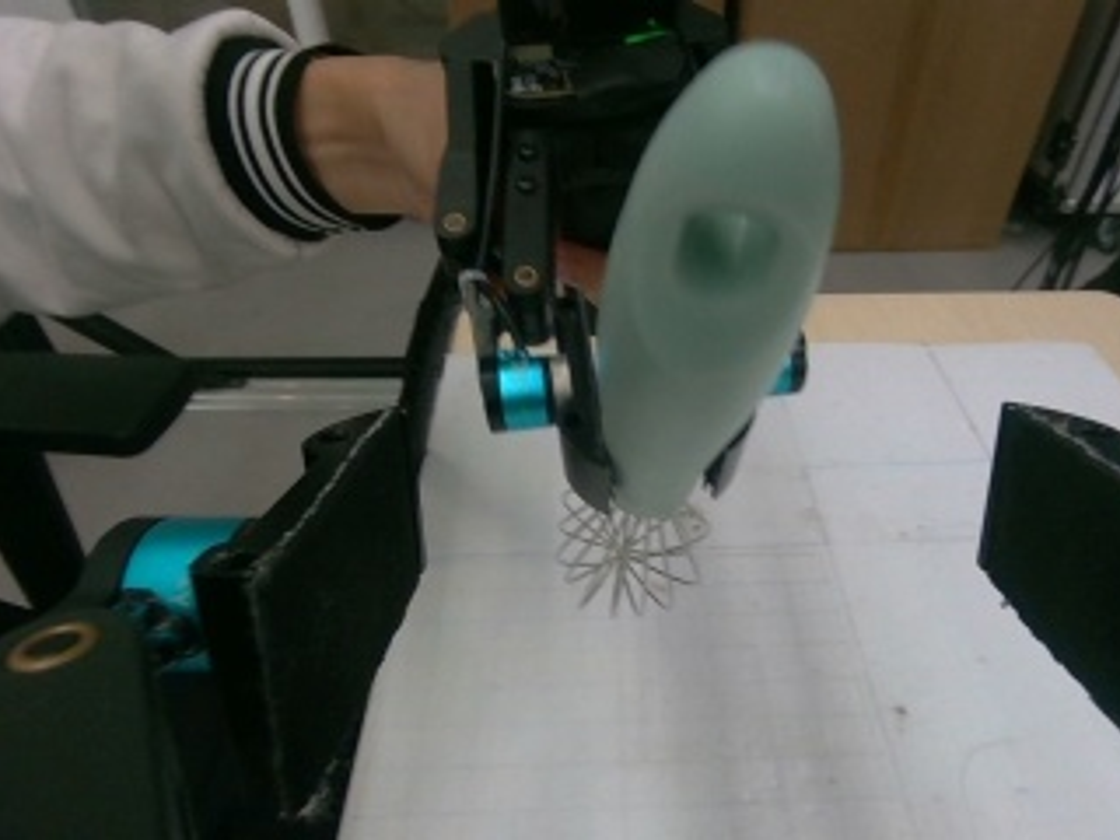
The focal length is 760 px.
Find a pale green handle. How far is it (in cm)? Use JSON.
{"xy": [722, 236], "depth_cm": 9.0}
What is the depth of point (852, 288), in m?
1.922
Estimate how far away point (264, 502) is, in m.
1.347
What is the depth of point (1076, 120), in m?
1.949
